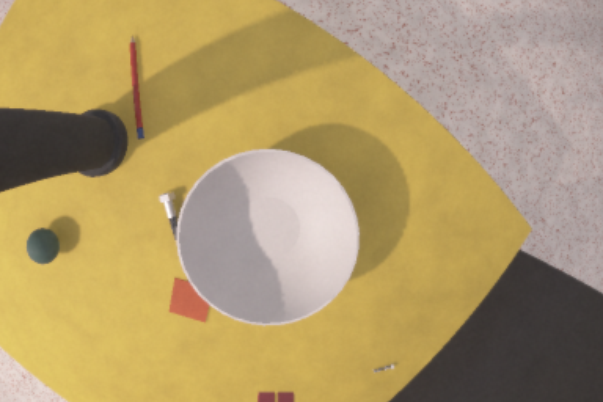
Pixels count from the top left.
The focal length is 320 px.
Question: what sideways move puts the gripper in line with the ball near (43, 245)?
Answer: left: 32.0 cm

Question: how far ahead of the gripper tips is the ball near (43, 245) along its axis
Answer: approx. 24.7 cm

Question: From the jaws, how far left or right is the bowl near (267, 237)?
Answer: left: 1.0 cm

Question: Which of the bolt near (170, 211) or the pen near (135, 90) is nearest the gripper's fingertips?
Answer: the bolt

